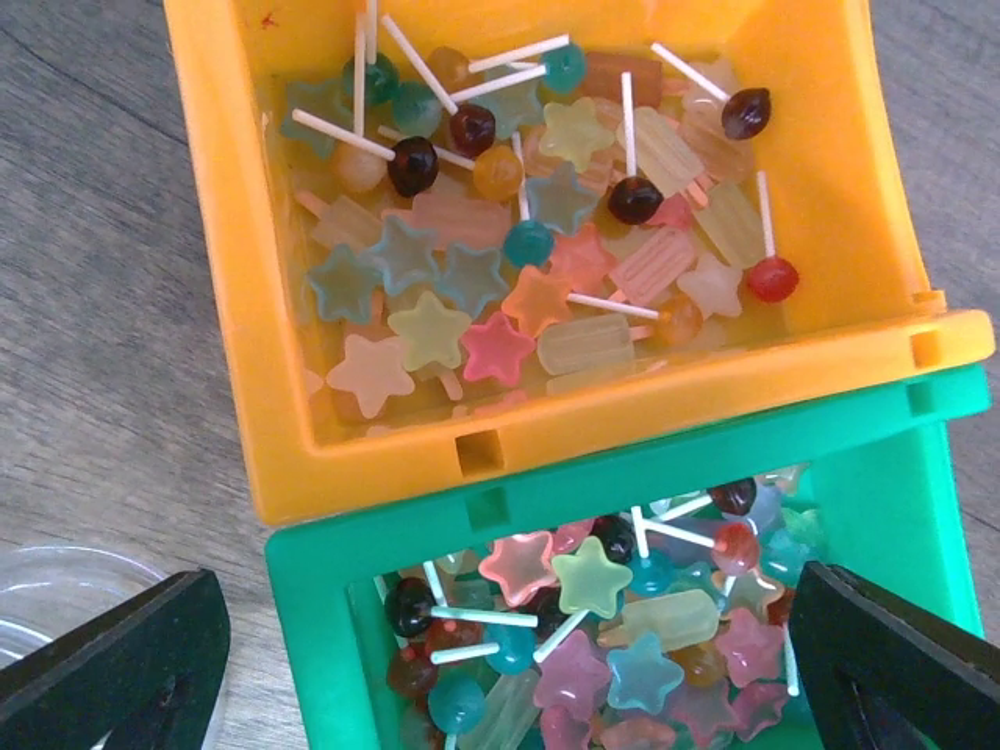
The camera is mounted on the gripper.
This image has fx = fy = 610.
(1) In gripper coordinates, how is the orange bin at pixel 872,285 offset from the fingertips in cm? Just the number. Count right and down and forward as positive.
Solution: (10, -2, 9)
(2) Must the jaws be moved left so they line up with the green plastic bin at pixel 880,480? Return a boolean.
Solution: False
(3) Tell me the along-axis distance from the gripper's tips to the green plastic bin at pixel 880,480. Measure in cm. Just the number.
Solution: 7
